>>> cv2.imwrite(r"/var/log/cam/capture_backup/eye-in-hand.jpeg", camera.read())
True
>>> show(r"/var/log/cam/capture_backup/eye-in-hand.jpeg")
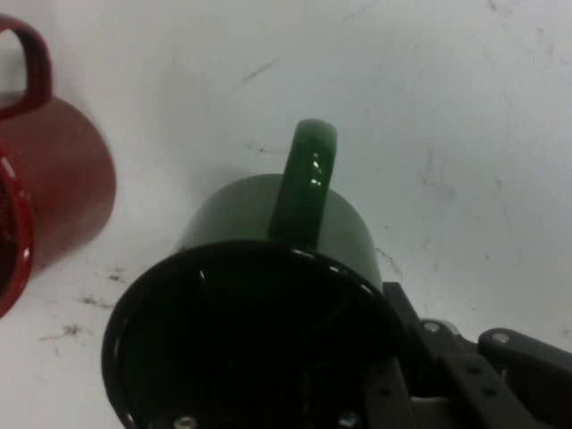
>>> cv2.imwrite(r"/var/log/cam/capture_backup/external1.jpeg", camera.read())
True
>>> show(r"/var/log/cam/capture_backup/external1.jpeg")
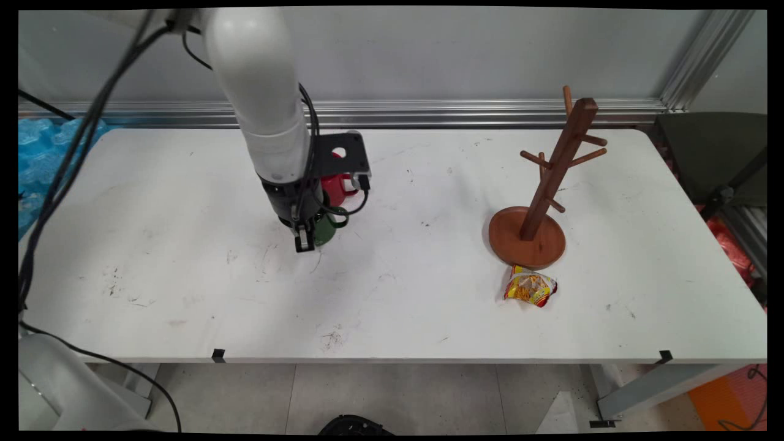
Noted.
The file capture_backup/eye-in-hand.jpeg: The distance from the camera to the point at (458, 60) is 10 inches.
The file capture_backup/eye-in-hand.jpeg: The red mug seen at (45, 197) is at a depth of 8 inches.
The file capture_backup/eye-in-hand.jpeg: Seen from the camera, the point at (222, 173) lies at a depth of 11 inches.
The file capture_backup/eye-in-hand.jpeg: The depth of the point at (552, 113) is 10 inches.
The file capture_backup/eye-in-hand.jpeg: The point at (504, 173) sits 10 inches from the camera.
